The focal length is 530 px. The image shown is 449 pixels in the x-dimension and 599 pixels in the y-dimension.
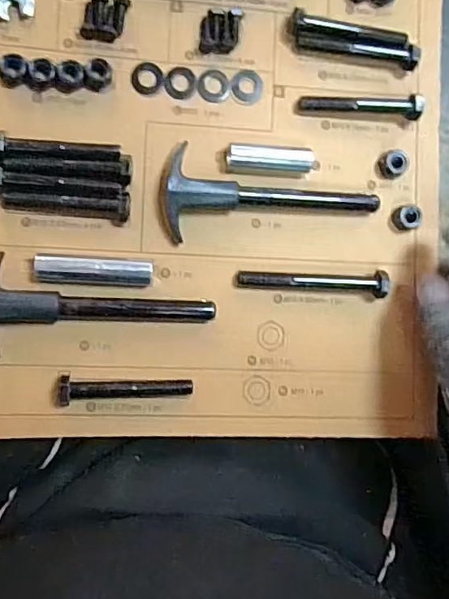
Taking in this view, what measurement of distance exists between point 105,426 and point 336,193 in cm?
20.0

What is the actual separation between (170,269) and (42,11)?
0.556 feet

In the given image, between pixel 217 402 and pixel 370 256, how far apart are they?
0.431 ft

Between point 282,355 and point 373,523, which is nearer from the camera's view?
point 282,355

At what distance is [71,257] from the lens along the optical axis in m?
0.295

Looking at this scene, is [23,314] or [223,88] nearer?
[23,314]

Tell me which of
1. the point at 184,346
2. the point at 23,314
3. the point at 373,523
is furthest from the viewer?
the point at 373,523

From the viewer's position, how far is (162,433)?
0.318 meters

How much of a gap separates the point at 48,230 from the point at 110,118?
76 millimetres

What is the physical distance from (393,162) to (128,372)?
206mm

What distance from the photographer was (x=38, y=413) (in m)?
0.302

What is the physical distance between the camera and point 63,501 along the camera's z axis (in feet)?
0.988

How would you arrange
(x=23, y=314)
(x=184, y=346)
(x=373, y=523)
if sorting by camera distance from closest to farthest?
(x=23, y=314)
(x=184, y=346)
(x=373, y=523)

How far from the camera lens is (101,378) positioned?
30.7 centimetres

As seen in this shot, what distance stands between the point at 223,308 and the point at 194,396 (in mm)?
56

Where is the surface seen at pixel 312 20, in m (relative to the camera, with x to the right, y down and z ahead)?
(0.053, -0.171, 0.320)

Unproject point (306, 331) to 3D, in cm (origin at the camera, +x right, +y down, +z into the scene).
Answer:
(5.0, 2.0, 33.1)

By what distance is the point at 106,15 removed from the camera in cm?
30.1

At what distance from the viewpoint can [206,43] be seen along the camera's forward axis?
0.316 m

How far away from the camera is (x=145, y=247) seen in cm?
31.2

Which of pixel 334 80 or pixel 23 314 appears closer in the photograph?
pixel 23 314

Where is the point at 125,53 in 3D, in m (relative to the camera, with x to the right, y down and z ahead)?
(-0.060, -0.147, 0.308)

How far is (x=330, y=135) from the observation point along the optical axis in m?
0.333
